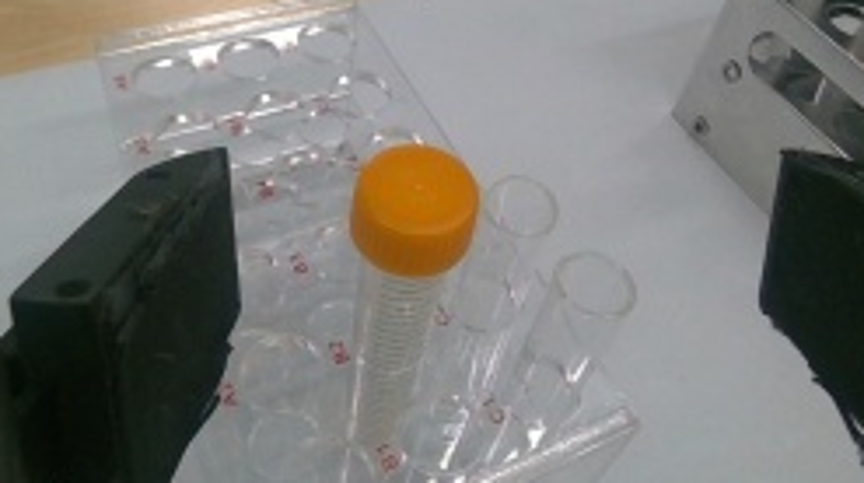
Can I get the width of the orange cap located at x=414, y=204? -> approx. 2.0 centimetres
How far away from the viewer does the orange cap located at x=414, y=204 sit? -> approx. 12.2 centimetres
